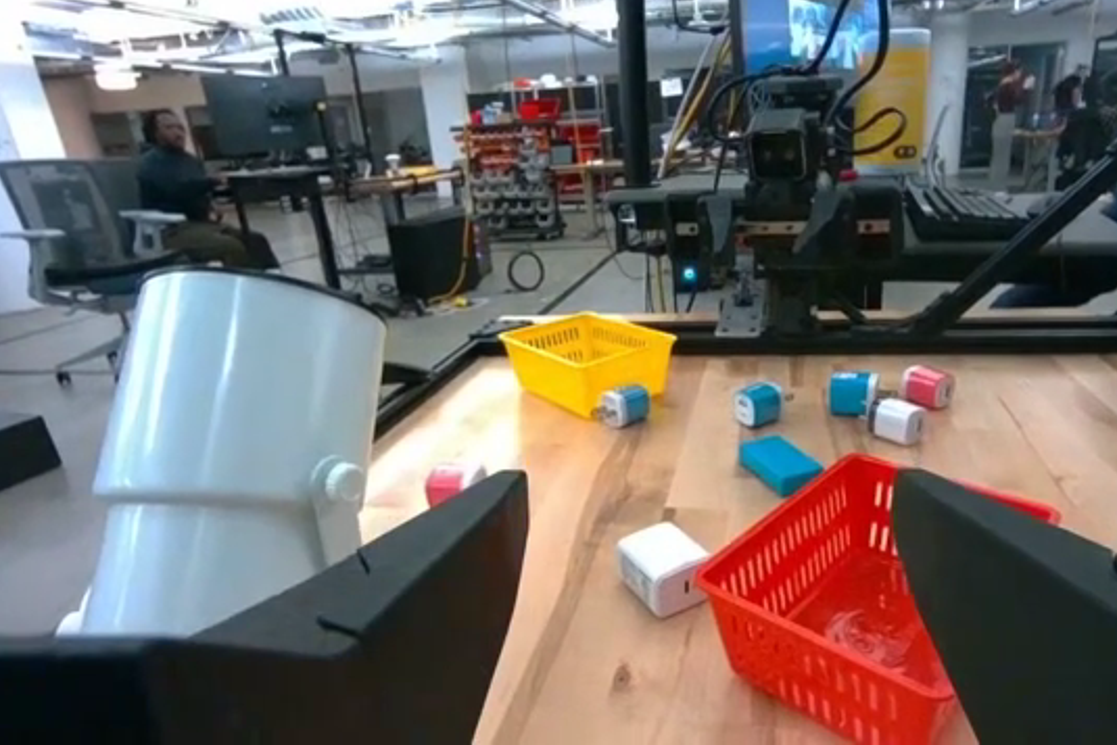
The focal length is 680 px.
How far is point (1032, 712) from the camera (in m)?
0.074
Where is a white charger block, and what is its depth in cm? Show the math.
Location: (662, 556)
Edges: (627, 585), (706, 551)
Size in the image = √((706 − 627)² + (585 − 551)²) = 86 px
Actual size ≈ 4.7 cm
Distance from the camera = focal length × actual size / size in the image = 680 × 4.7 / 86 = 37.2 cm
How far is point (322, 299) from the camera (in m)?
0.296
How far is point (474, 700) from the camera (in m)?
0.083
